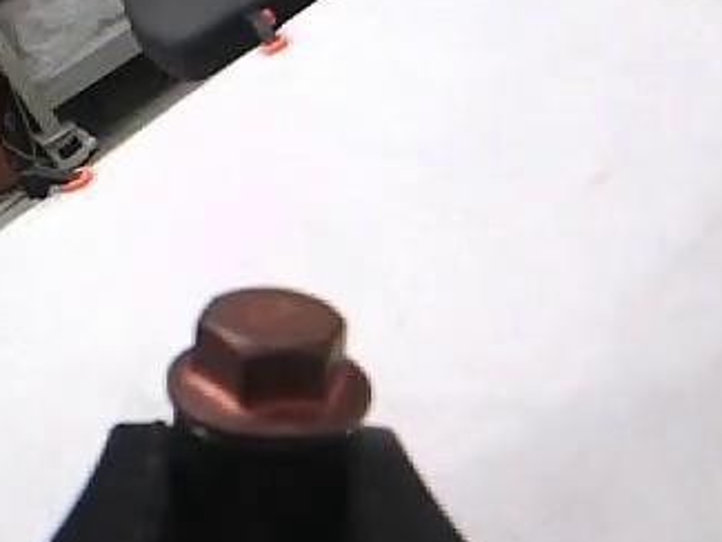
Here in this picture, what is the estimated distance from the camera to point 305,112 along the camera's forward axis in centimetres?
63.7

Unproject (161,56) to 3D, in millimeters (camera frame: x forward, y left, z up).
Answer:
(1576, 295, 317)

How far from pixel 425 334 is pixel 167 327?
142 mm

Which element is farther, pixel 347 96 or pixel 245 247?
pixel 347 96

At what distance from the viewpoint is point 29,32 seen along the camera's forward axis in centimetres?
229.9

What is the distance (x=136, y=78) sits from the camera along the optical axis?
98.57 inches

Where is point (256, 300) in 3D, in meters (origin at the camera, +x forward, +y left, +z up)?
(0.110, 0.011, -0.003)

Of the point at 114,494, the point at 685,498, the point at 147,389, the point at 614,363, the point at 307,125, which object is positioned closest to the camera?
the point at 114,494

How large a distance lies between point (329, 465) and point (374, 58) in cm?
56.6

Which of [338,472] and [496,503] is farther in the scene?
[496,503]

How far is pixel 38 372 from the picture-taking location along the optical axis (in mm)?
543

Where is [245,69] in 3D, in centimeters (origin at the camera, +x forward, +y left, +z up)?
(71.2, 7.6, 13.3)

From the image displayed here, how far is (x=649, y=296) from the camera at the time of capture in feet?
1.39

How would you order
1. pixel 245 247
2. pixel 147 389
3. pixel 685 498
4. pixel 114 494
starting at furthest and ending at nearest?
pixel 245 247
pixel 147 389
pixel 685 498
pixel 114 494

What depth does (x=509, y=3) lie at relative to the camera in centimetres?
63.3

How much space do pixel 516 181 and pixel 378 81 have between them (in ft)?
0.50

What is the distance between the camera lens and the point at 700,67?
517mm

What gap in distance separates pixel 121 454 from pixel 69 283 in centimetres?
50.1

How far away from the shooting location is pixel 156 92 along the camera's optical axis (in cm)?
242.1

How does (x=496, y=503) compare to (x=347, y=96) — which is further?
(x=347, y=96)

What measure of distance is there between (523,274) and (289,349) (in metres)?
0.36

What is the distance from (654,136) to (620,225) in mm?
58

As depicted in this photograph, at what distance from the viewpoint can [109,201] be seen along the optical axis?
2.133ft
